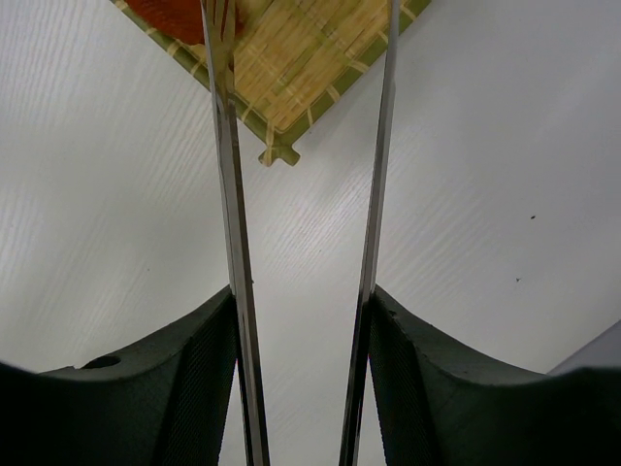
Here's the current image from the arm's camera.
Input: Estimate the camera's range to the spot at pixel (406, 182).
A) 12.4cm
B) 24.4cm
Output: B
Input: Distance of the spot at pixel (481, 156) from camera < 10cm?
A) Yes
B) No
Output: B
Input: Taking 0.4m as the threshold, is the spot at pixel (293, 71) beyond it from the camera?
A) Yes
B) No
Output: B
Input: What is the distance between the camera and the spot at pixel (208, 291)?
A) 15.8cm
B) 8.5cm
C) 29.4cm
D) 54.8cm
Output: C
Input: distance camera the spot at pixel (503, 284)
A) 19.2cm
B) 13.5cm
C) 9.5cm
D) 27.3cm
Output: D
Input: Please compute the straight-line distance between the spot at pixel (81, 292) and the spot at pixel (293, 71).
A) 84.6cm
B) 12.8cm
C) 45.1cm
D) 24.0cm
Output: D
